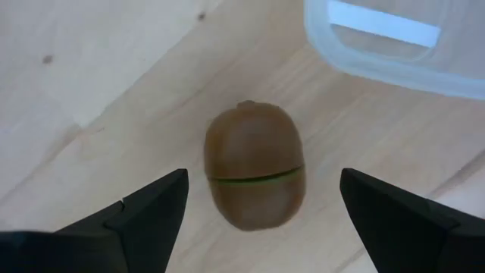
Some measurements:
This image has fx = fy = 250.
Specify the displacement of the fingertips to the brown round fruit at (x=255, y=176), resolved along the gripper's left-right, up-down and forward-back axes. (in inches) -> 0.2 inches to the left, then 0.1 inches up, then 0.1 inches forward
